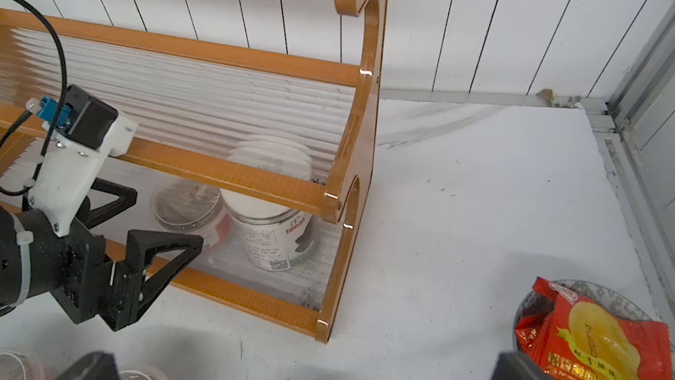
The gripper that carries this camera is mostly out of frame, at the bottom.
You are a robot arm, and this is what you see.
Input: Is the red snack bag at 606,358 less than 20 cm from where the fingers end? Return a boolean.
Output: False
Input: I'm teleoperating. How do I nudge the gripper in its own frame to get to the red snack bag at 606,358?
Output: Right 21.9 cm, down 16.6 cm, forward 13.2 cm
